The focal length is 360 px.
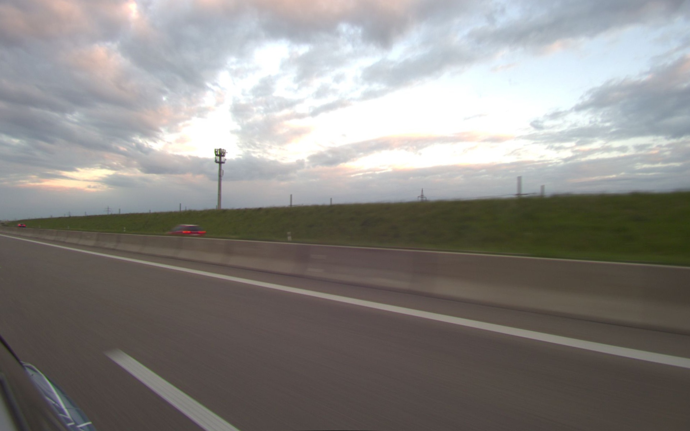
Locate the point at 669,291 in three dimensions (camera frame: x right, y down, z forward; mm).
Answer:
(4212, 963, 4580)

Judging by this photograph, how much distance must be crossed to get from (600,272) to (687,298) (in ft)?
2.99

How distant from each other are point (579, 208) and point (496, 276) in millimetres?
24739

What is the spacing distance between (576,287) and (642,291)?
748 mm

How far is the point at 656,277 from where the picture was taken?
186 inches

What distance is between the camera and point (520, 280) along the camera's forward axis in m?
5.77

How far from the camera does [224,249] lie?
11634 mm

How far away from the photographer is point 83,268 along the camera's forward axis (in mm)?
11142

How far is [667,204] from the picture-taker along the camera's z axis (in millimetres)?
23063

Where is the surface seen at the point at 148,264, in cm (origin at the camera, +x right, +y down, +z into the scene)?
(-634, 164, 1192)

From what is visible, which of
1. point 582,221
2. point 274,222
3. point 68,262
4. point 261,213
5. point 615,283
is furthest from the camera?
point 261,213

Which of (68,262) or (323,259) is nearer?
(323,259)

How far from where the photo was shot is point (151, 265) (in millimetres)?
11592

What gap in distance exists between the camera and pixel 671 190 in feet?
79.2

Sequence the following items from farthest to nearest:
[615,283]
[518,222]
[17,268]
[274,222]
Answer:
[274,222] > [518,222] > [17,268] > [615,283]

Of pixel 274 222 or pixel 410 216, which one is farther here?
pixel 274 222

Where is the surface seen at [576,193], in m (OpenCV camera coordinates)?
(18.20, -1.53, 27.58)

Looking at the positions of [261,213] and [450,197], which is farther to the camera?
[261,213]

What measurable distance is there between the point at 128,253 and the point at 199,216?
50292 mm

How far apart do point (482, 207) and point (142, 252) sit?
2622cm

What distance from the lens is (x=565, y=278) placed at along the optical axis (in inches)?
212

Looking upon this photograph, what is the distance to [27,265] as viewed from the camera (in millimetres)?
12089

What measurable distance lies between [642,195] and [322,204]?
1243 inches
